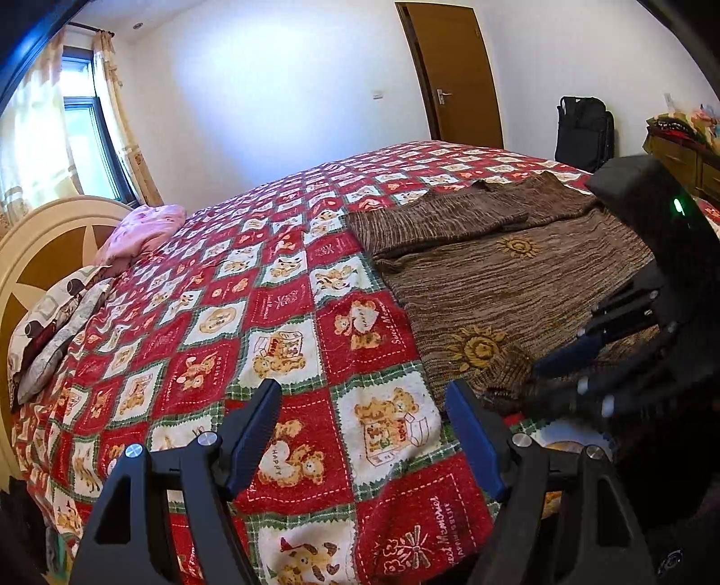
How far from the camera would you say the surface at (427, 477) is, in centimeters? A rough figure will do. About 16 centimeters
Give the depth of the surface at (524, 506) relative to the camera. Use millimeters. About 46 millimeters
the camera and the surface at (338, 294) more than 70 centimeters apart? No
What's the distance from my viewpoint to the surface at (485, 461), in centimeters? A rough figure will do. About 7 centimeters
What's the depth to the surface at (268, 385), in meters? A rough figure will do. About 0.10 meters
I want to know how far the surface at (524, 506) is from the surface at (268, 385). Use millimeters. About 98 millimeters
